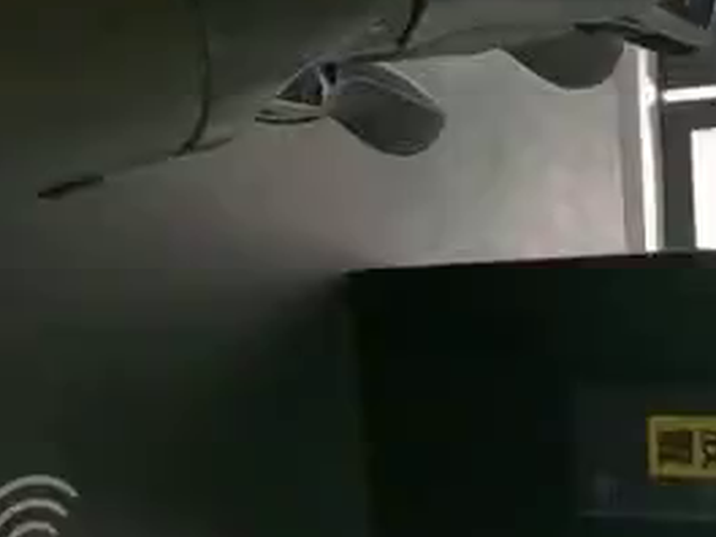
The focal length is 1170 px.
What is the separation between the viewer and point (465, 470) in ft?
1.453

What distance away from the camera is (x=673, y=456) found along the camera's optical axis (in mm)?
393

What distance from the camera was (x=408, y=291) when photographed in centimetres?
45.8

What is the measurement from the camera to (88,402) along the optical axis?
0.361 metres

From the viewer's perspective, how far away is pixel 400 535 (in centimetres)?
46.3

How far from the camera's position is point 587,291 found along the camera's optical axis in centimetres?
41.1

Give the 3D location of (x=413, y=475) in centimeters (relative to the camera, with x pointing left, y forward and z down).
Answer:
(-2.3, 45.8, 8.2)

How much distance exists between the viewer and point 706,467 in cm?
38.6

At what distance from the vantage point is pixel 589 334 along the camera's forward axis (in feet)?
1.347

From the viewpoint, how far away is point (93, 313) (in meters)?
0.366
